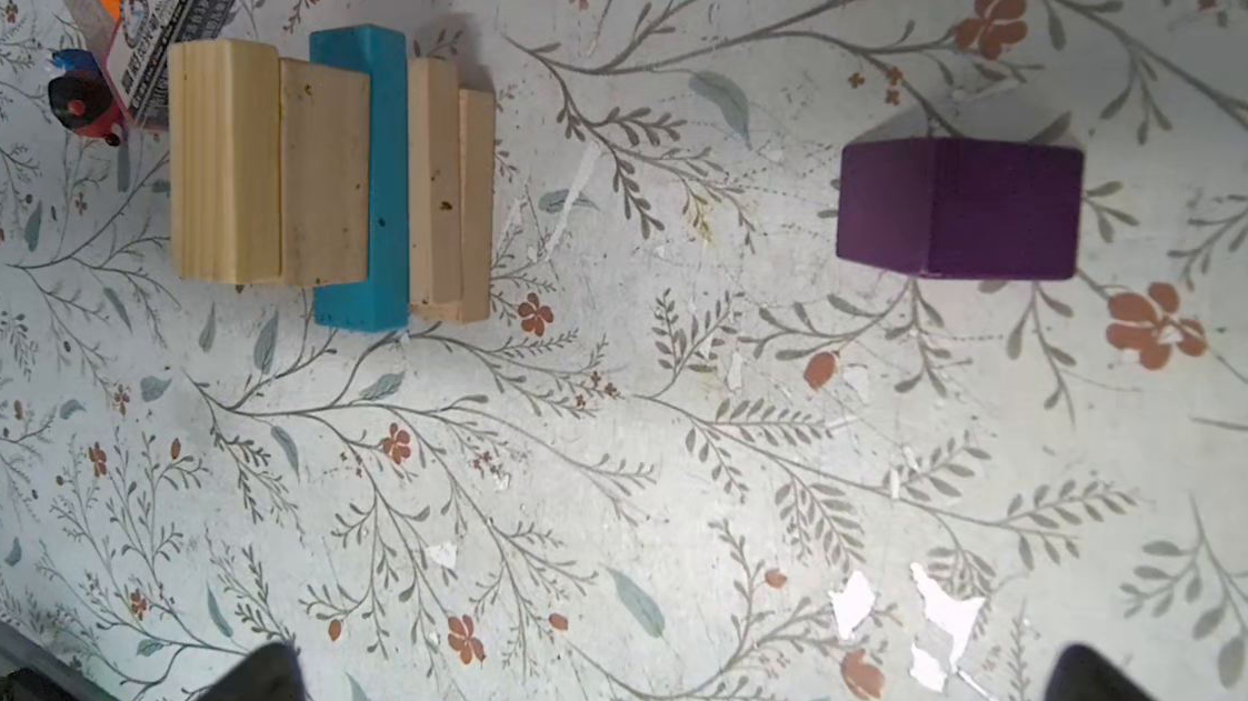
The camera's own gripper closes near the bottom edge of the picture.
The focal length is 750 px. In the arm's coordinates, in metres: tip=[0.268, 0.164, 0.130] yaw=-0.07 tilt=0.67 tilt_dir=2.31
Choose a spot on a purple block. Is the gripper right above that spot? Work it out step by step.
Purple block: at (955, 208)
Going straight down, the gripper lands at: (895, 451)
Error right in the image ≈ 0.019 m
Error up in the image ≈ 0.059 m
Image right, in the arm's axes = (cos(yaw), sin(yaw)) = (cos(-0.07), sin(-0.07)) = (0.998, -0.070)
Image up, in the arm's axes = (-sin(yaw), cos(yaw)) = (0.070, 0.998)
Move = error right × image right + error up × image up = 0.019 × (0.998, -0.070) + 0.059 × (0.070, 0.998) = (0.023, 0.058) m
Goal = tip + move = (0.268, 0.164) + (0.023, 0.058) = (0.291, 0.222) m
Length of the move = √(0.023² + 0.058²) = 0.062 m
Lined up (within 0.02 m)? 0.062 ≥ 0.02, so no
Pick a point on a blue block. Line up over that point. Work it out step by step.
Blue block: at (370, 306)
Going straight down, the gripper lands at: (895, 451)
Error right in the image ≈ -0.153 m
Error up in the image ≈ 0.034 m
Image right, in the arm's axes = (cos(yaw), sin(yaw)) = (cos(-0.07), sin(-0.07)) = (0.998, -0.070)
Image up, in the arm's axes = (-sin(yaw), cos(yaw)) = (0.070, 0.998)
Move = error right × image right + error up × image up = -0.153 × (0.998, -0.070) + 0.034 × (0.070, 0.998) = (-0.150, 0.045) m
Goal = tip + move = (0.268, 0.164) + (-0.150, 0.045) = (0.118, 0.209) m
Length of the move = √((-0.150)² + 0.045²) = 0.157 m
Lined up to begin with (within 0.02 m)? 0.157 ≥ 0.02, so no
